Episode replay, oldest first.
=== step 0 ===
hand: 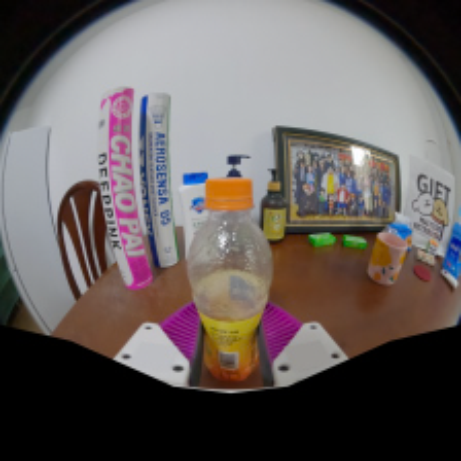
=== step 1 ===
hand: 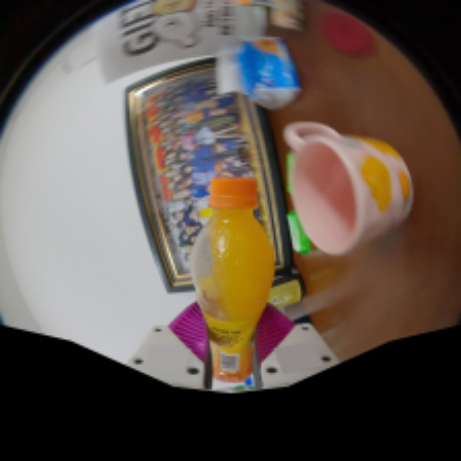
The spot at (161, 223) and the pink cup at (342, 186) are 16 in apart.
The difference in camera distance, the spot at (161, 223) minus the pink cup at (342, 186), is 11 in.
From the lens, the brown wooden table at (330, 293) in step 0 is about 12 in away.
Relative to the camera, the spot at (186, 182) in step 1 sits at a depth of 16 in.
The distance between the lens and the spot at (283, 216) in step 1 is 16 in.
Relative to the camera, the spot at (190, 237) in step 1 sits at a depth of 17 in.
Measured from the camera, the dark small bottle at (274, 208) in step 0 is 18 in away.
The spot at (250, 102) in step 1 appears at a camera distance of 13 in.
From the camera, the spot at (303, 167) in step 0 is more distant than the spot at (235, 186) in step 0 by 17 in.
